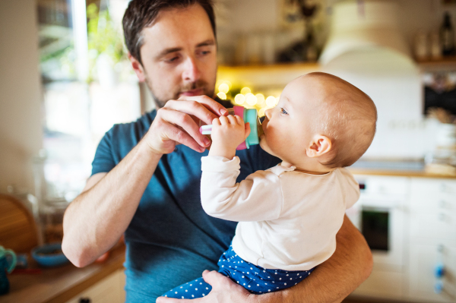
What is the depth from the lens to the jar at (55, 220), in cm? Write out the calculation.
Edges: (55, 198), (47, 243)
Real size across the view: about 23.7 cm
Size in pixels = sqrt((55 - 47)^2 + (243 - 198)^2) = 46 px
Focal length: about 330 px
Depth = focal length * real size / size in pixels = 330 * 23.7 / 46 = 170.0 cm
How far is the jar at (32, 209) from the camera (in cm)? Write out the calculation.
Edges: (7, 185), (43, 242)
Real size across the view: about 36.6 cm
Size in pixels = sqrt((43 - 7)^2 + (242 - 185)^2) = 67 px
Depth = focal length * real size / size in pixels = 330 * 36.6 / 67 = 180.3 cm
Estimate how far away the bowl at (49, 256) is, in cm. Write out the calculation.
Edges: (32, 258), (62, 250)
Real size across the view: about 13.5 cm
Size in pixels = sqrt((62 - 32)^2 + (258 - 250)^2) = 31 px
Depth = focal length * real size / size in pixels = 330 * 13.5 / 31 = 143.7 cm
